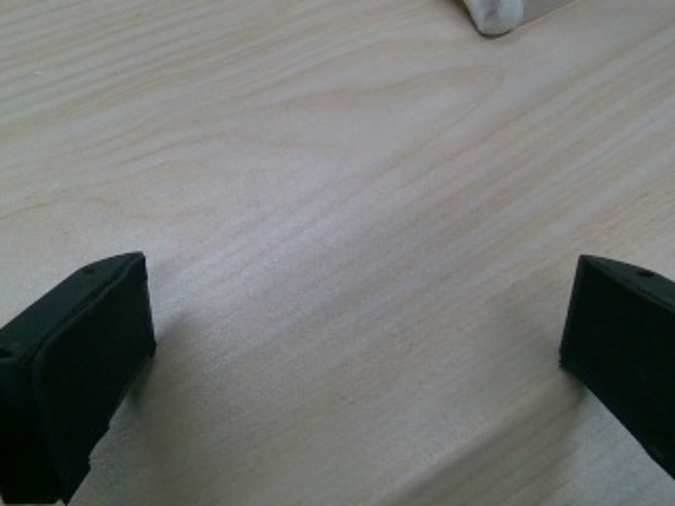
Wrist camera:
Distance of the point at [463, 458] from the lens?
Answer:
roughly 3.7 inches
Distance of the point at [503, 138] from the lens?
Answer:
roughly 5.1 inches
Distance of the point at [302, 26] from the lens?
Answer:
roughly 5.8 inches
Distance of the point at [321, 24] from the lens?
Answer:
roughly 5.8 inches
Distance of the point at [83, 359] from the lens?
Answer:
roughly 2.6 inches
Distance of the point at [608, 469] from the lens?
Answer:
roughly 3.7 inches
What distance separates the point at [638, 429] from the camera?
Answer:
roughly 2.8 inches
